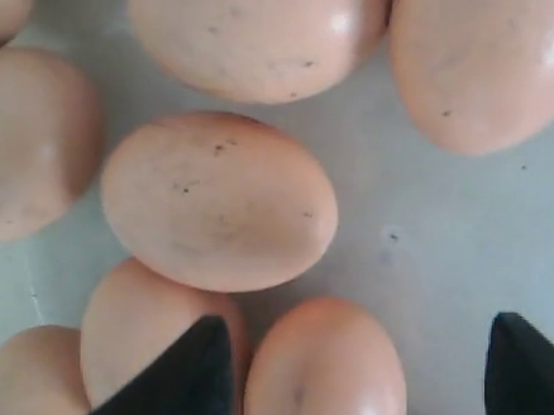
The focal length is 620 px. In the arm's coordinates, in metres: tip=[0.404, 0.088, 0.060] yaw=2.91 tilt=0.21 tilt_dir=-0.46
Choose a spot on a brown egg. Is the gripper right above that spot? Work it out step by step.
Brown egg: at (326, 389)
Spot straight below the gripper: (398, 238)
Offset right in the image ≈ -0.010 m
Offset up in the image ≈ -0.019 m
Image right, in the arm's axes = (cos(yaw), sin(yaw)) = (cos(2.91), sin(2.91)) = (-0.973, 0.230)
Image up, in the arm's axes = (-sin(yaw), cos(yaw)) = (-0.230, -0.973)
Move = offset right × image right + offset up × image up = -0.010 × (-0.973, 0.230) + (-0.019) × (-0.230, -0.973) = (0.014, 0.016) m
New position = tip + move = (0.404, 0.088) + (0.014, 0.016) = (0.418, 0.104) m
Distance to move = √(0.014² + 0.016²) = 0.021 m
Lined up (within 0.02 m)? 0.021 ≥ 0.02, so no
